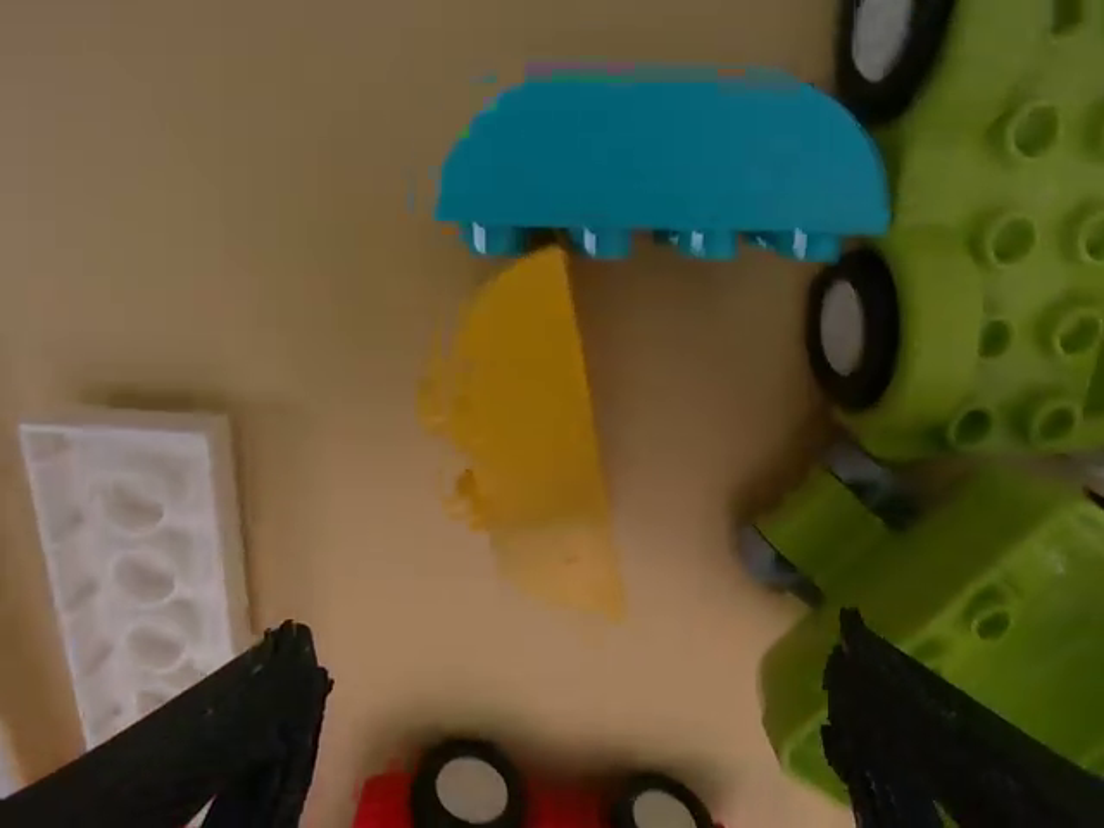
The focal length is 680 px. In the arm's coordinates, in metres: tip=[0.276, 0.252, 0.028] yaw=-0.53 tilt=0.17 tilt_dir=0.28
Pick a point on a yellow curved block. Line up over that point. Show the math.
Yellow curved block: pixel (544, 433)
Going straight down, the gripper lands at: (551, 562)
Gap right in the image ≈ -0.001 m
Gap up in the image ≈ 0.025 m
Image right, in the arm's axes = (cos(yaw), sin(yaw)) = (cos(-0.53), sin(-0.53)) = (0.863, -0.506)
Image up, in the arm's axes = (-sin(yaw), cos(yaw)) = (0.506, 0.863)
Move = gap right × image right + gap up × image up = -0.001 × (0.863, -0.506) + 0.025 × (0.506, 0.863) = (0.012, 0.022) m
Goal = tip + move = (0.276, 0.252) + (0.012, 0.022) = (0.288, 0.274) m
Length of the move = √(0.012² + 0.022²) = 0.025 m
Already lined up (within 0.02 m)? 0.025 ≥ 0.02, so no
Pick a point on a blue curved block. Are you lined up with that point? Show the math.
Blue curved block: pixel (664, 164)
Going straight down, the gripper lands at: (551, 562)
Gap right in the image ≈ 0.017 m
Gap up in the image ≈ 0.067 m
Image right, in the arm's axes = (cos(yaw), sin(yaw)) = (cos(-0.53), sin(-0.53)) = (0.863, -0.506)
Image up, in the arm's axes = (-sin(yaw), cos(yaw)) = (0.506, 0.863)
Move = gap right × image right + gap up × image up = 0.017 × (0.863, -0.506) + 0.067 × (0.506, 0.863) = (0.049, 0.049) m
Goal = tip + move = (0.276, 0.252) + (0.049, 0.049) = (0.325, 0.301) m
Length of the move = √(0.049² + 0.049²) = 0.069 m
Lined up (within 0.02 m)? 0.069 ≥ 0.02, so no
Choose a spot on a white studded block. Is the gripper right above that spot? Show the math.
White studded block: pixel (140, 559)
Going straight down, the gripper lands at: (551, 562)
Gap right in the image ≈ -0.082 m
Gap up in the image ≈ -0.008 m
Image right, in the arm's axes = (cos(yaw), sin(yaw)) = (cos(-0.53), sin(-0.53)) = (0.863, -0.506)
Image up, in the arm's axes = (-sin(yaw), cos(yaw)) = (0.506, 0.863)
Move = gap right × image right + gap up × image up = -0.082 × (0.863, -0.506) + (-0.008) × (0.506, 0.863) = (-0.075, 0.035) m
Goal = tip + move = (0.276, 0.252) + (-0.075, 0.035) = (0.201, 0.287) m
Length of the move = √((-0.075)² + 0.035²) = 0.083 m
Lined up (within 0.02 m)? 0.083 ≥ 0.02, so no
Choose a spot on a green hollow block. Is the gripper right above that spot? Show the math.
Green hollow block: pixel (949, 630)
Going straight down, the gripper lands at: (551, 562)
Gap right in the image ≈ 0.064 m
Gap up in the image ≈ -0.006 m
Image right, in the arm's axes = (cos(yaw), sin(yaw)) = (cos(-0.53), sin(-0.53)) = (0.863, -0.506)
Image up, in the arm's axes = (-sin(yaw), cos(yaw)) = (0.506, 0.863)
Move = gap right × image right + gap up × image up = 0.064 × (0.863, -0.506) + (-0.006) × (0.506, 0.863) = (0.052, -0.038) m
Goal = tip + move = (0.276, 0.252) + (0.052, -0.038) = (0.328, 0.214) m
Length of the move = √(0.052² + (-0.038)²) = 0.064 m
Lined up (within 0.02 m)? 0.064 ≥ 0.02, so no
